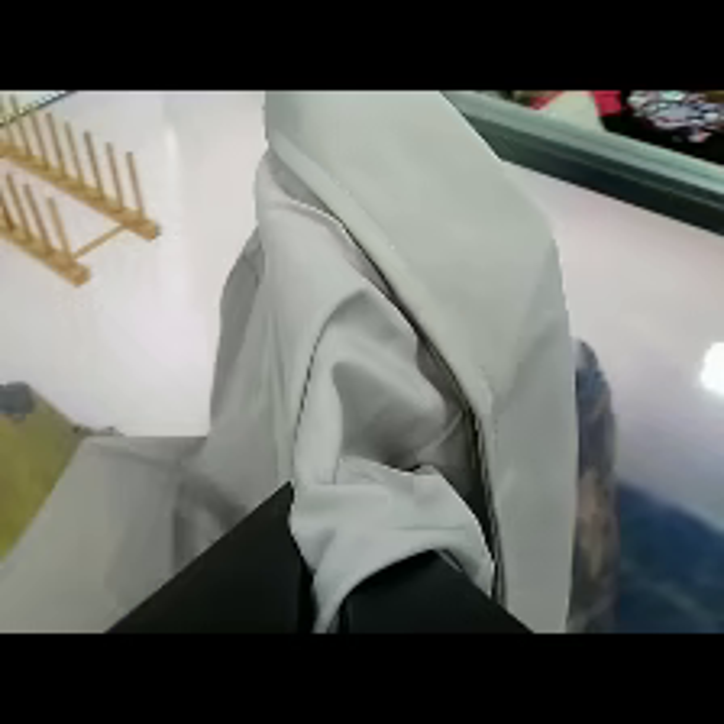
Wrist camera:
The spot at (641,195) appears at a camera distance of 893 millimeters.
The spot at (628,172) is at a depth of 898 millimeters.
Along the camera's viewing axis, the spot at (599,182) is 920 millimeters out.
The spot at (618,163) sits 903 millimeters from the camera.
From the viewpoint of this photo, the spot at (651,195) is 887 millimeters away.
